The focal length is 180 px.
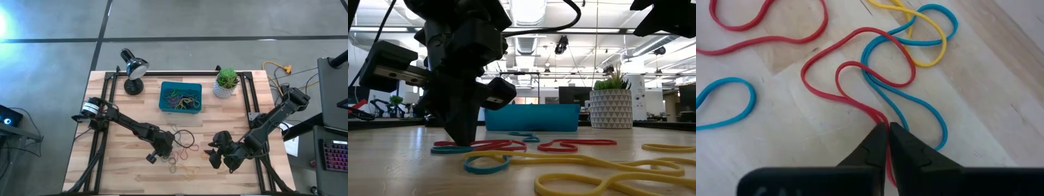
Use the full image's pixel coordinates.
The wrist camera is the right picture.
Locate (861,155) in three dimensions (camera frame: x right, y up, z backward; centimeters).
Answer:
(-0.4, -2.1, -6.5)

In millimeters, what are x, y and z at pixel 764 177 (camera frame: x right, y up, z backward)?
(-21, -15, -35)

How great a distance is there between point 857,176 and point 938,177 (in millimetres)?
23

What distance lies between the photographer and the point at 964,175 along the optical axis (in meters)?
0.035

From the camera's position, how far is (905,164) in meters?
0.071

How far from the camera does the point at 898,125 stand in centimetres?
10.1

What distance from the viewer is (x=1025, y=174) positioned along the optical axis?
0.114ft

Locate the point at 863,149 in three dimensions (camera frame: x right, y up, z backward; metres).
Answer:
(-0.003, -0.020, -0.070)

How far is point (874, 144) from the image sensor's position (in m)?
0.074

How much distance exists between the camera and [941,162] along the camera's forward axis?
0.060m

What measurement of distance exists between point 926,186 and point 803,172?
36 mm

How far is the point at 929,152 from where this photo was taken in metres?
0.068

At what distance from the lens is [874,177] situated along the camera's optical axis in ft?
0.116

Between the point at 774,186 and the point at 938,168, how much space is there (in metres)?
0.047

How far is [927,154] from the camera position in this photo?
0.217 feet
